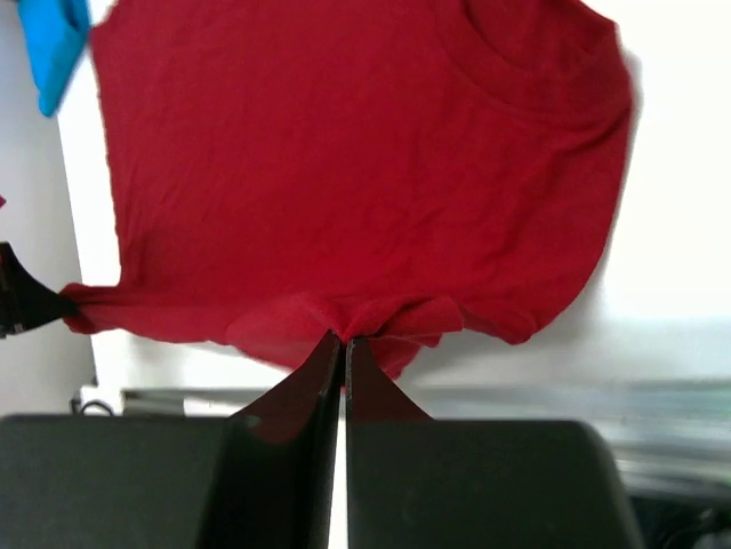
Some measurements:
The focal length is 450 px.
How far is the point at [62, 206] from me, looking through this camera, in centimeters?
Roughly 84.4 centimeters.
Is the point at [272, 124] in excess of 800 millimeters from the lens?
no
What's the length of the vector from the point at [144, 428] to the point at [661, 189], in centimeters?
I'd say 23.1 centimeters.
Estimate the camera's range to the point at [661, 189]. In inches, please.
Roughly 7.9 inches from the viewpoint.
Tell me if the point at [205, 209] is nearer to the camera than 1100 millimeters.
yes
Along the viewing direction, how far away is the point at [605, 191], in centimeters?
About 21.5 centimeters from the camera.
